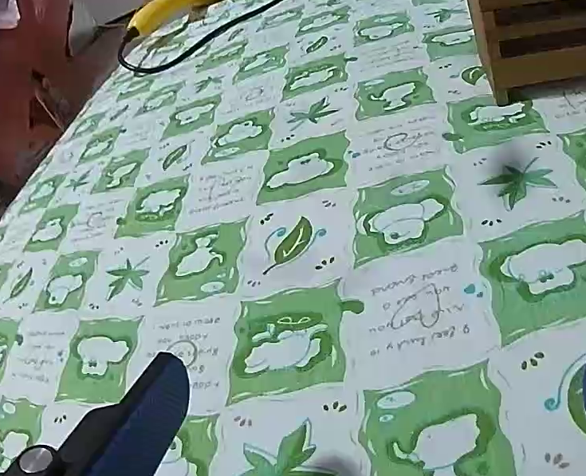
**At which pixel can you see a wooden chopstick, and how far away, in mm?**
This image doesn't seem to have a wooden chopstick in it.

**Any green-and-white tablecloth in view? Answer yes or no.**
Yes.

